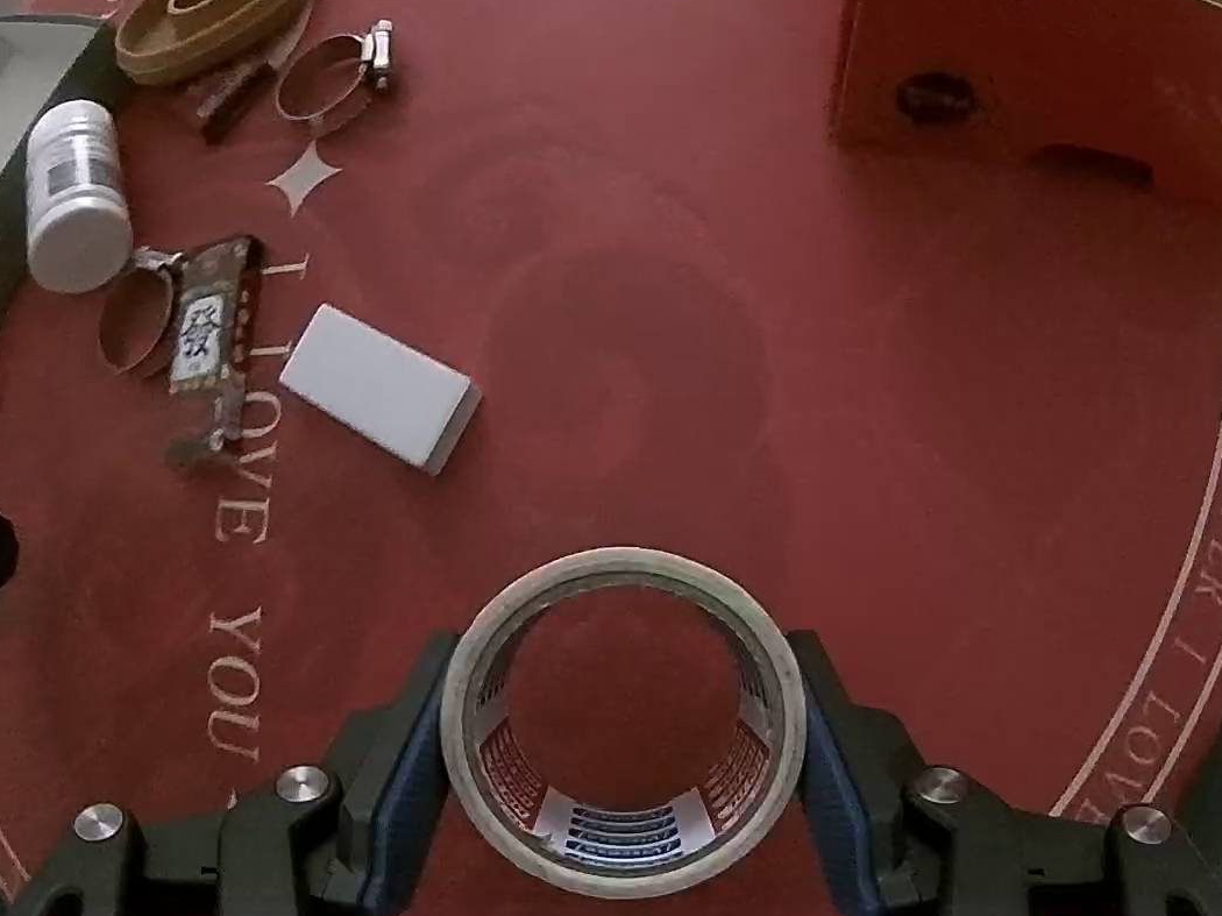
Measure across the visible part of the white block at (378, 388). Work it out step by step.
Physical size: about 2.3 cm
Opposite edges: (356, 431), (402, 344)
Apparent size = sqrt((402 - 356)^2 + (431 - 344)^2) = 98 px
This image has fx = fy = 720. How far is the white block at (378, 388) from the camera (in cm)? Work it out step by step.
Depth = focal length * physical size / apparent size = 720 * 2.3 / 98 = 16.9 cm
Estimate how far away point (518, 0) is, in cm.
19.6
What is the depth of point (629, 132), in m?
0.179
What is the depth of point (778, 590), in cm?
15.2
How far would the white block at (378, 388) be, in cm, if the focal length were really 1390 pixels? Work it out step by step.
Depth = focal length * physical size / apparent size = 1390 * 2.3 / 98 = 32.6 cm
